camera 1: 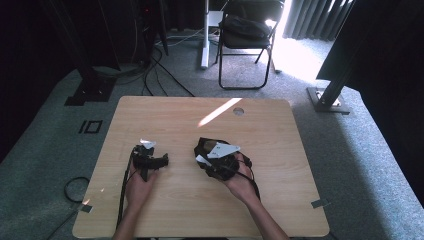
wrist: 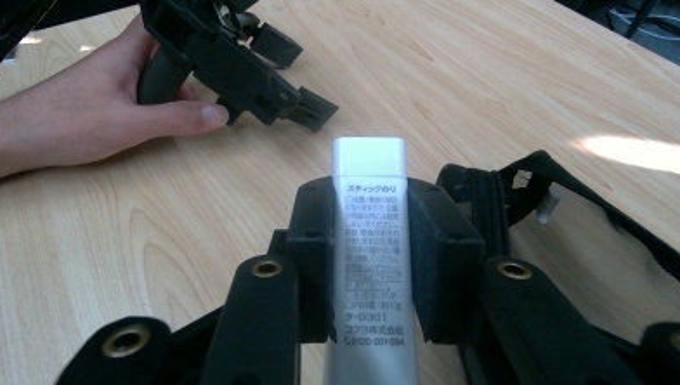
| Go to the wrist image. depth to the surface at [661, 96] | 13.1 inches. |
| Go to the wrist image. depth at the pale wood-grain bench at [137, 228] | 9.1 inches. |
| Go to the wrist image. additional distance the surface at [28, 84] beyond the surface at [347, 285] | 8.6 inches. |
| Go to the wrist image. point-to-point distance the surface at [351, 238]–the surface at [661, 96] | 14.8 inches. |
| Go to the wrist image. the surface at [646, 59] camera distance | 14.3 inches. |
